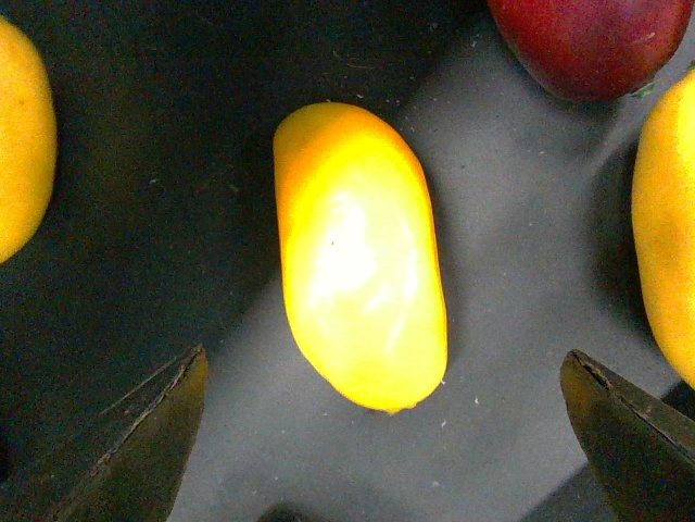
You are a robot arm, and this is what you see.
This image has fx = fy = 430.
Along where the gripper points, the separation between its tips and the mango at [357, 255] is 5.0 cm.
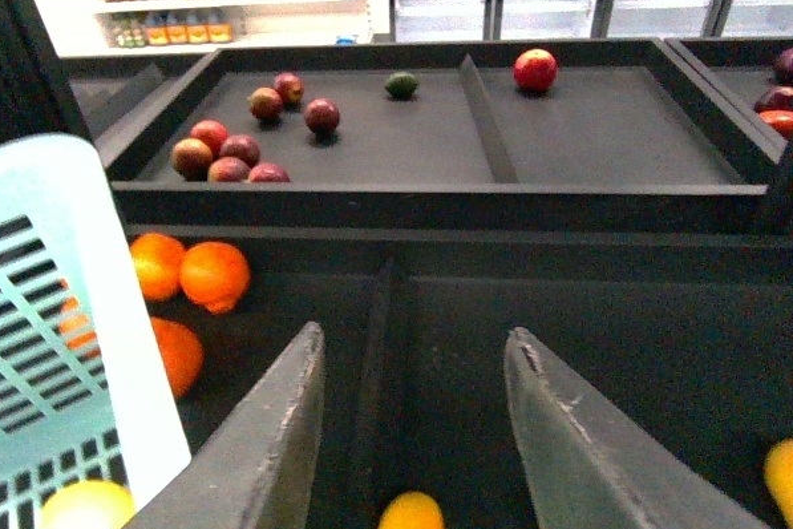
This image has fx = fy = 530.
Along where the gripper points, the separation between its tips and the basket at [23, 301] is 16.2 cm.
